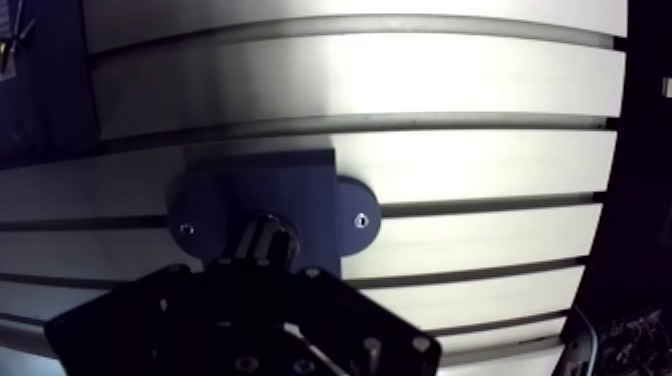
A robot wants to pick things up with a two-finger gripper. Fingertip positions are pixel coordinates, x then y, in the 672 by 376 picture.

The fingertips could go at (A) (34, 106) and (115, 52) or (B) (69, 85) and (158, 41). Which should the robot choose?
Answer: A

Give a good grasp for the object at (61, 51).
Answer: [[44, 93], [98, 68]]

